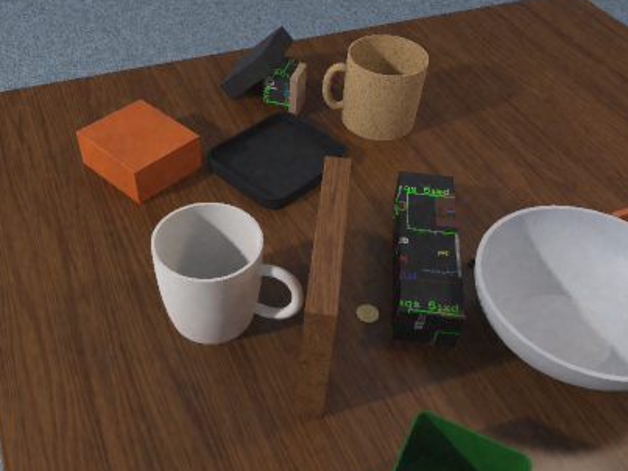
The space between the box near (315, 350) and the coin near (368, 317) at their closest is 23 millimeters.
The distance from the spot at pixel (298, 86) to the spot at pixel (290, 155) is 93 millimeters.
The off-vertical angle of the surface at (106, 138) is 90°.
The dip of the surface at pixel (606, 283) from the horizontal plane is 44°.
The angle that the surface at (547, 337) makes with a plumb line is 90°.
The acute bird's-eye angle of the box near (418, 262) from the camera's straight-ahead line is 1°.
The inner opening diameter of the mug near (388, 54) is 93 millimeters.
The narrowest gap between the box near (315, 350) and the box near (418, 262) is 58 millimeters.
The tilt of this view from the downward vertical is 45°.
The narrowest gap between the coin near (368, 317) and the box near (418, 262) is 13 millimeters.
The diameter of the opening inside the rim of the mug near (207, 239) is 88 millimeters.
